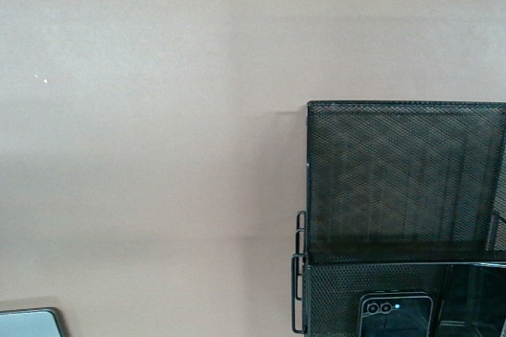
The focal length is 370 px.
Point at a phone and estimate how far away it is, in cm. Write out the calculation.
Position in the image: (393, 317)
Edges: (357, 328), (428, 328)
Apparent span = 428 - 357 = 71 px
Physical span ≈ 7.3 cm
Distance from the camera = focal length × physical span / apparent span = 370 × 7.3 / 71 = 38.0 cm
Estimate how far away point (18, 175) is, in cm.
45.4
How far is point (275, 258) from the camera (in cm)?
49.7
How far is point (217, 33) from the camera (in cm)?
40.7
